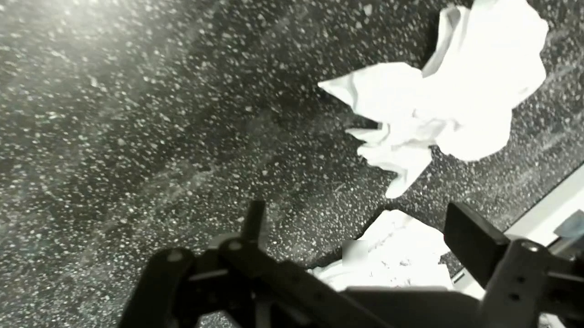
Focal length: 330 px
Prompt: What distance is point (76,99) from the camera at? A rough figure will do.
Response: About 0.19 meters

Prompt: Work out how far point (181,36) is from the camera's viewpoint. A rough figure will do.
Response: About 0.19 meters

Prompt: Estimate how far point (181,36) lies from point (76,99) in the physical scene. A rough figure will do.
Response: About 0.07 meters

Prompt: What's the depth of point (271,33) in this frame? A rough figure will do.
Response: About 0.19 meters

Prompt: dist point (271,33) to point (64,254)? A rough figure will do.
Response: About 0.22 meters

